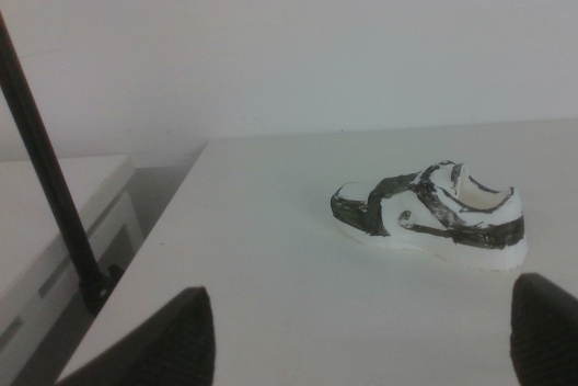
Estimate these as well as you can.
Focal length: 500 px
Reading the picture like a line of English text, which of the shoe located at (431, 211) or the thin black pole located at (49, 179) would you reach first?
[A] the thin black pole [B] the shoe
A
In the camera image, which way should you not move to go from the shoe located at (431, 211) toward the thin black pole located at (49, 179), right or left?
[A] left [B] right
B
